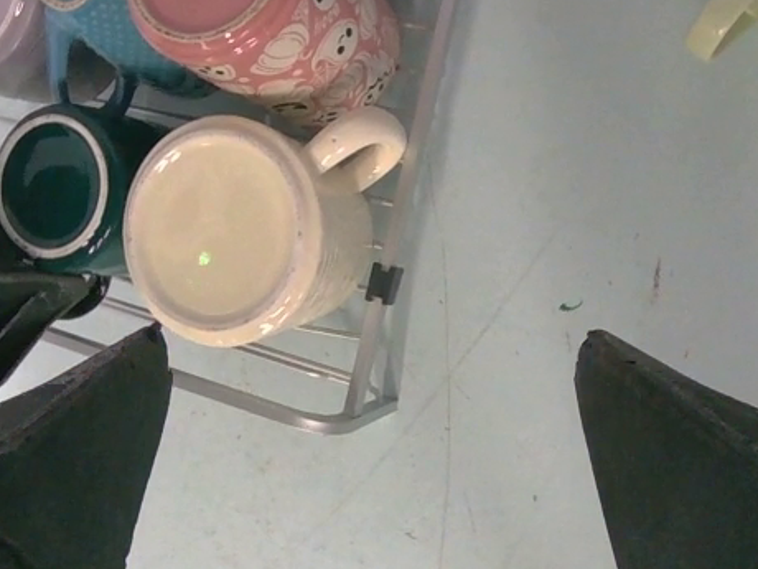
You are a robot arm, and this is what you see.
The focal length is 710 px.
<question>Scanning the photo from top to bottom, do you reach the speckled pink mug seen at x=257, y=5 before the cream mug seen at x=247, y=216?</question>
<answer>yes</answer>
<question>Where, left or right, would the cream mug seen at x=247, y=216 be in a left-right mirrored copy of the picture?</question>
<answer>right</answer>
<question>Pushing the cream mug seen at x=247, y=216 in a straight line until it touches the dark teal cup: which way does the cream mug seen at x=247, y=216 travel in the camera's view, right or left?</question>
<answer>left</answer>
<question>Suppose you stand behind the camera facing the same way. Which shoulder, right or left, is the dark teal cup farther from?</question>
<answer>right</answer>
<question>To get the speckled pink mug seen at x=257, y=5 out of the picture by the longest sideways route, do I slide it left or right?</question>
<answer>right</answer>
